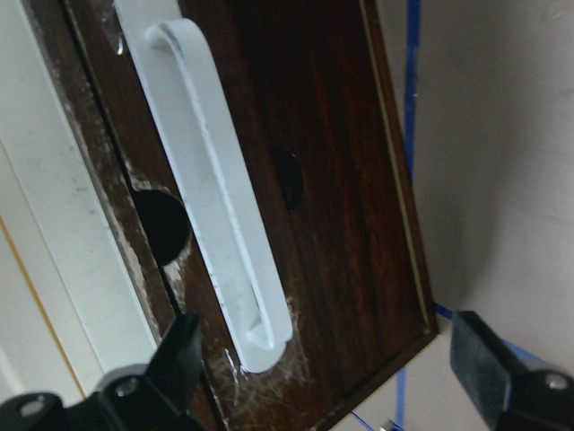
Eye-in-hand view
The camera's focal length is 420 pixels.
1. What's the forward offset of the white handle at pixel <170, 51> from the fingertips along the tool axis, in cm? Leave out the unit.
3.8
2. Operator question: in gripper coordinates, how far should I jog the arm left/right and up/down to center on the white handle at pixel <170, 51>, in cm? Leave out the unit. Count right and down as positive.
[-6.4, -10.1]
